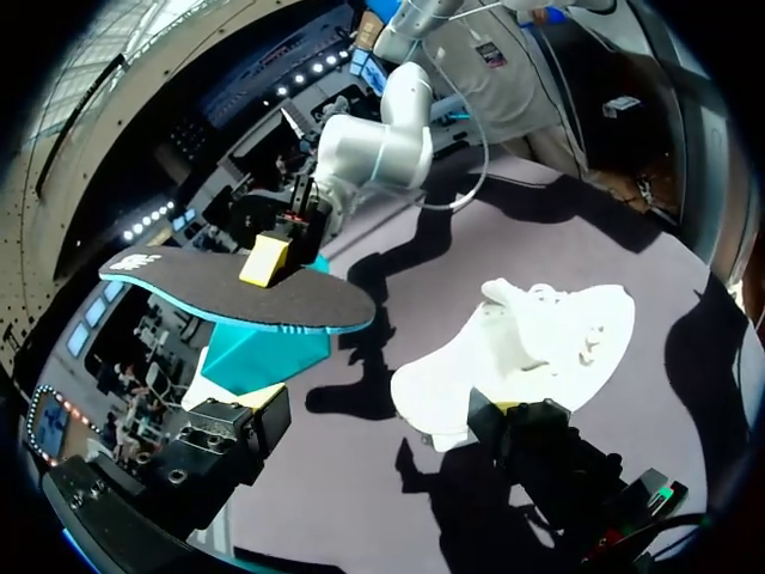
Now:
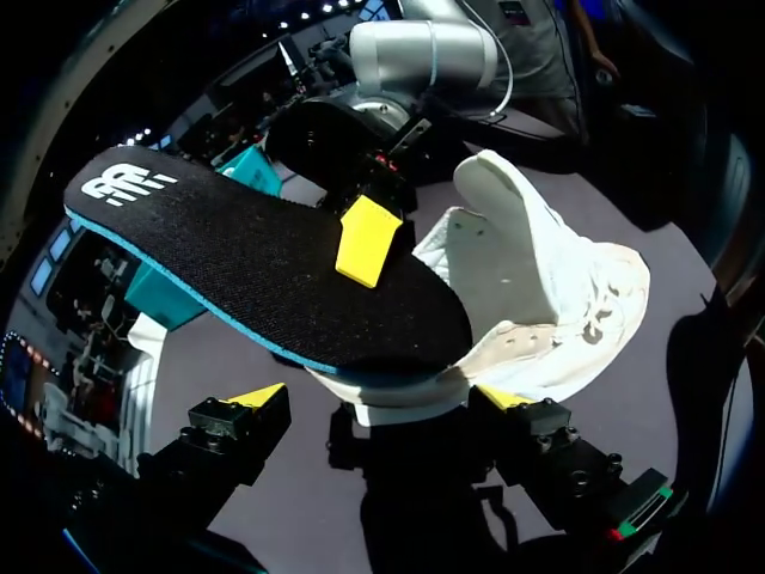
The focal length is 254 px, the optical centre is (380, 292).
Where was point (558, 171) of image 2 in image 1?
[558, 219]
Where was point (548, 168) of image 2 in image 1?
[548, 217]
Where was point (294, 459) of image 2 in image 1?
[375, 492]
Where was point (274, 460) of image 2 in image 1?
[357, 496]
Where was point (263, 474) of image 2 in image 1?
[348, 507]
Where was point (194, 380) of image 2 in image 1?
hidden
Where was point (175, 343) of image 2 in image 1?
hidden
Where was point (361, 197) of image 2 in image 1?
moved
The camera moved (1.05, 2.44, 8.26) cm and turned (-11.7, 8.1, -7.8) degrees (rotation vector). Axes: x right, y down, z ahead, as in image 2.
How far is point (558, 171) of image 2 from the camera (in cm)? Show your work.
Match in image 1: (558, 219)
Lens distortion: too large to triangulate
Estimated depth ≈ 28.4 cm
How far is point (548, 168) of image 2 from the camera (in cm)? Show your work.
Match in image 1: (548, 217)
Lens distortion: too large to triangulate
Estimated depth ≈ 29.6 cm
